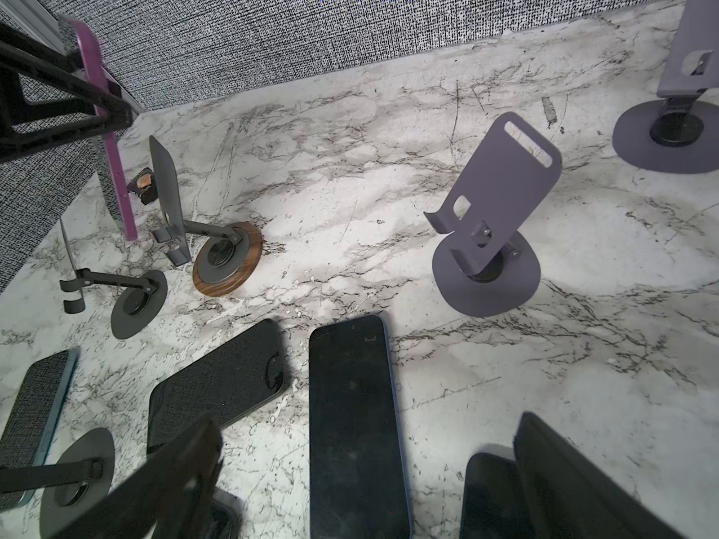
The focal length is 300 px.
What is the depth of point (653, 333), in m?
0.204
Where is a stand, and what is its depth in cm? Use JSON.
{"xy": [224, 258], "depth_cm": 36.5}
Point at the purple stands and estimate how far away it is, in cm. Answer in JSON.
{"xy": [506, 173], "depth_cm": 18.8}
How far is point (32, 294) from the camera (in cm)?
49.3
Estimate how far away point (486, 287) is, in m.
0.255
